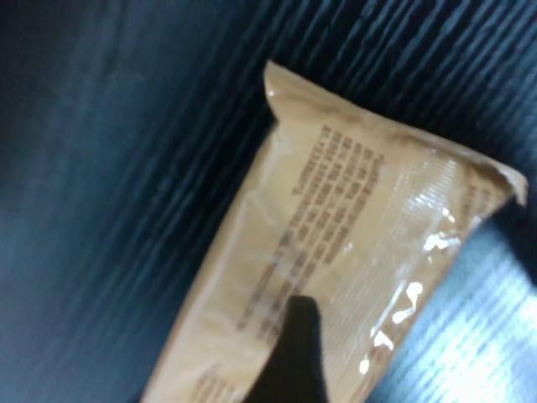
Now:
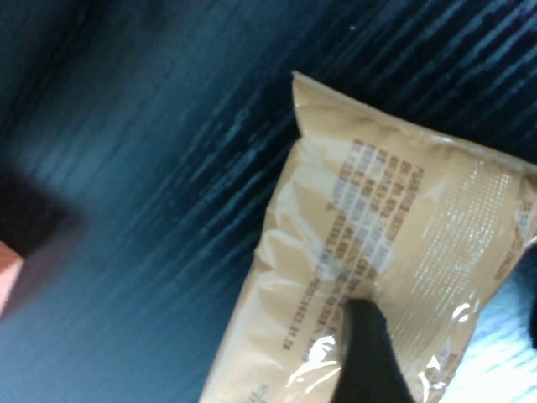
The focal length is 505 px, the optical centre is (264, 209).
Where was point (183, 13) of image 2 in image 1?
out of view
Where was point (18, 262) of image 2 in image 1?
out of view
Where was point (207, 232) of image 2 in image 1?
[64, 299]
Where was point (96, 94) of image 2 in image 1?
out of view
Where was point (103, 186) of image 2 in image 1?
out of view
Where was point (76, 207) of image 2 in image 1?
out of view
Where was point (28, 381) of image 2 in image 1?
out of view
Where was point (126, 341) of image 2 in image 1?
out of view
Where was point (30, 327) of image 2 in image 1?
out of view
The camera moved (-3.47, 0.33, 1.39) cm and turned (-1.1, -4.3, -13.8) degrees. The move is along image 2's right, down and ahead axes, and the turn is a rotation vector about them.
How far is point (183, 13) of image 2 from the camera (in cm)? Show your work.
Same point in image 1: out of view, so can't triangulate
Depth ≈ 11.8 cm
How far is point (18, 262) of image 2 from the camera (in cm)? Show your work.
Same point in image 1: out of view, so can't triangulate
Depth ≈ 15.1 cm
